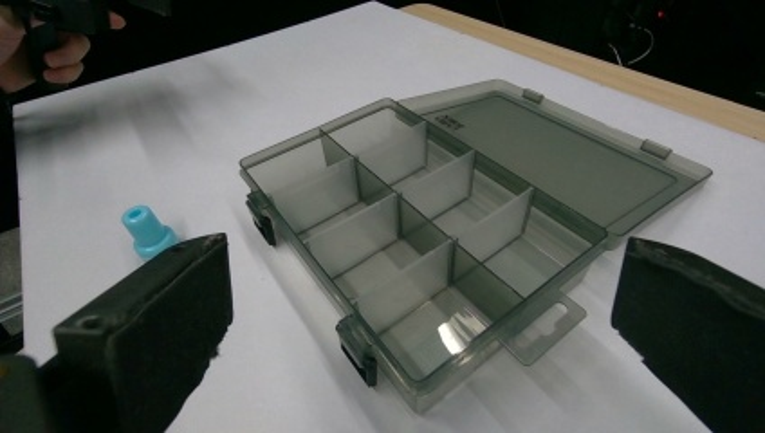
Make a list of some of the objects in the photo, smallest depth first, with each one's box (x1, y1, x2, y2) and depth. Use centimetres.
blue plastic cap: [121, 206, 177, 260]; 25.3 cm
gray transparent compartment box: [240, 81, 711, 413]; 26.6 cm

